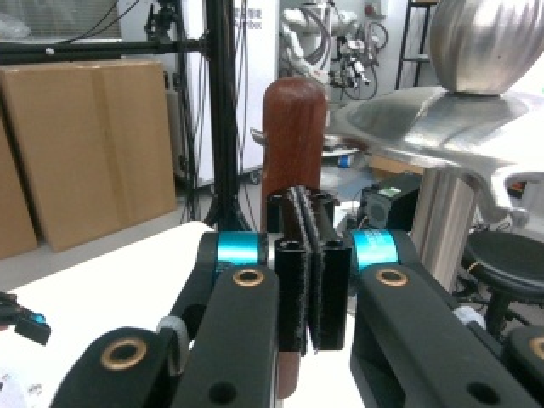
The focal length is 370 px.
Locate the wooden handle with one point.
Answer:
[293, 128]

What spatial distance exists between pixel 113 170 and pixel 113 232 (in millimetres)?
359

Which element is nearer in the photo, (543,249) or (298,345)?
(298,345)

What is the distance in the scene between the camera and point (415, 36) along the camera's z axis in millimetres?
3005

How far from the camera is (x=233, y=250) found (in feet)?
0.279

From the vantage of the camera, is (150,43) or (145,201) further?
(145,201)

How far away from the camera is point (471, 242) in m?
1.195

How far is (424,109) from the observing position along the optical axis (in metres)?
0.115

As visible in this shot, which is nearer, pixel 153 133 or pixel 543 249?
pixel 543 249

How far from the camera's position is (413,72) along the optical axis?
3.232 meters

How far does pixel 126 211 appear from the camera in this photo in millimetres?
2095

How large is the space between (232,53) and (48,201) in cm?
116.3

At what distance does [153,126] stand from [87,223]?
0.642 m

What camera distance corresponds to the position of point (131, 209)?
2.114 metres

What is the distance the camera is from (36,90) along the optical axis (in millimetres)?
1605

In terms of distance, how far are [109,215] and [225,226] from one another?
2.538ft

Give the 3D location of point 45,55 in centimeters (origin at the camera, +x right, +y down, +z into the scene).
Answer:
(-67.4, -44.2, 106.4)

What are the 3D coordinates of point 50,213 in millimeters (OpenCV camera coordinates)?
(-1105, 47, 1792)
